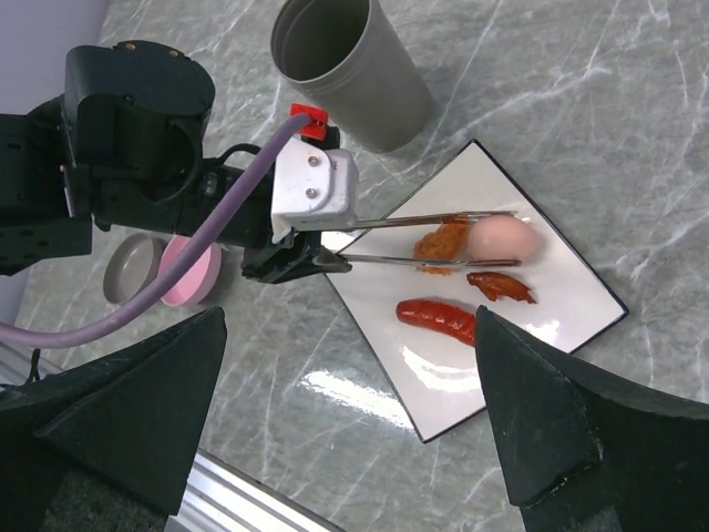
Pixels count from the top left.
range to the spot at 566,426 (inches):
3.2
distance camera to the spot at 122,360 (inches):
3.8
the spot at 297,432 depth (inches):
19.4
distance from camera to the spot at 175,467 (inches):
4.4
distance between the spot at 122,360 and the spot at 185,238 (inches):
21.5
